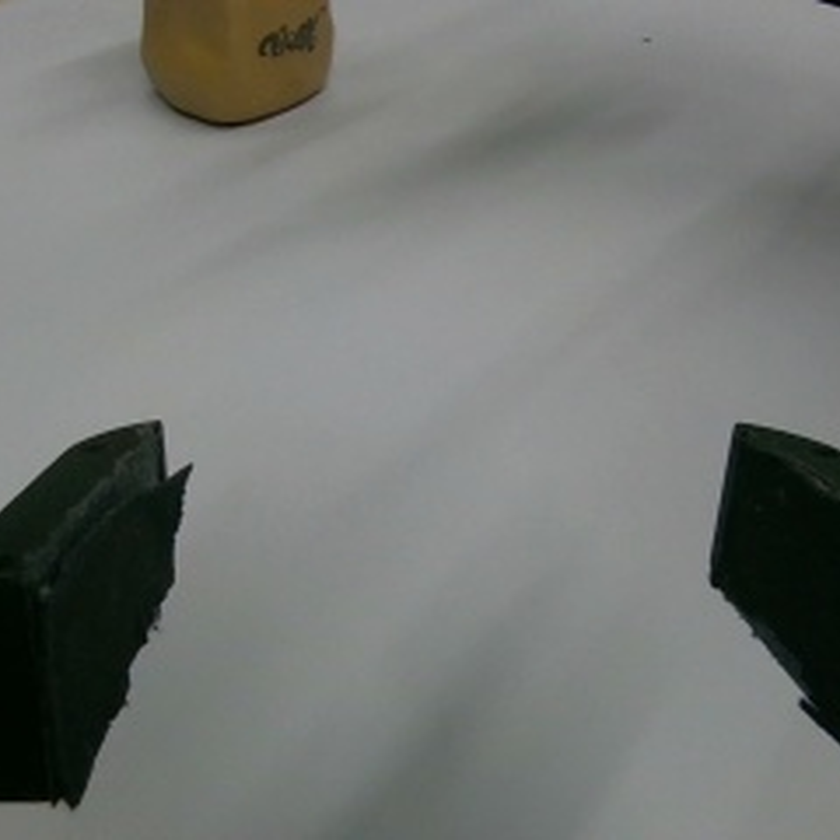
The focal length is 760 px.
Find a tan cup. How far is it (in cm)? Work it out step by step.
Pixel: (236, 54)
Edge pixels: (145, 63), (330, 63)
Size in the image = 330 - 145 = 185 px
Actual size ≈ 8.0 cm
Distance from the camera = focal length · actual size / size in the image = 760 · 8.0 / 185 = 32.9 cm
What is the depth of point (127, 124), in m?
0.322
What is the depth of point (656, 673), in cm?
18.3
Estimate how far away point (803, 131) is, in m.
0.369
